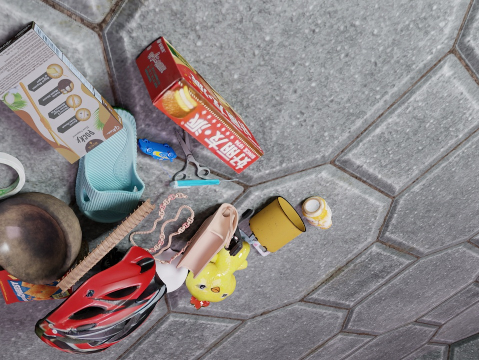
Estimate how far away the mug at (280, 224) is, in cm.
106.8
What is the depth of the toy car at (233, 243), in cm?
104.2
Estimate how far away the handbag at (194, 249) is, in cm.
99.6
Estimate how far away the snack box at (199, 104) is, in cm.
73.2
